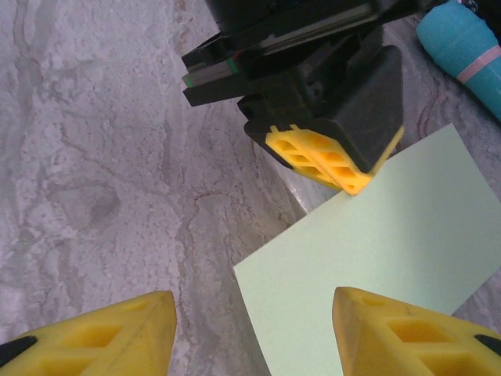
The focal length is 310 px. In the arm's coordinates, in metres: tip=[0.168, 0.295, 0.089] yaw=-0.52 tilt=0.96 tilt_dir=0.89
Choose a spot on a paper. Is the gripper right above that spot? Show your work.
Paper: pixel (416, 240)
Spot straight below the gripper: (222, 324)
Error right in the picture ≈ 0.111 m
Error up in the picture ≈ 0.044 m
Picture right, in the arm's axes = (cos(yaw), sin(yaw)) = (cos(-0.52), sin(-0.52)) = (0.868, -0.497)
Picture up, in the arm's axes = (-sin(yaw), cos(yaw)) = (0.497, 0.868)
Move = error right · picture right + error up · picture up = 0.111 · (0.868, -0.497) + 0.044 · (0.497, 0.868) = (0.118, -0.017) m
Target = tip + move = (0.168, 0.295) + (0.118, -0.017) = (0.286, 0.278) m
Length of the move = √(0.118² + (-0.017)²) = 0.119 m
Lined up (within 0.02 m)? 0.119 ≥ 0.02, so no
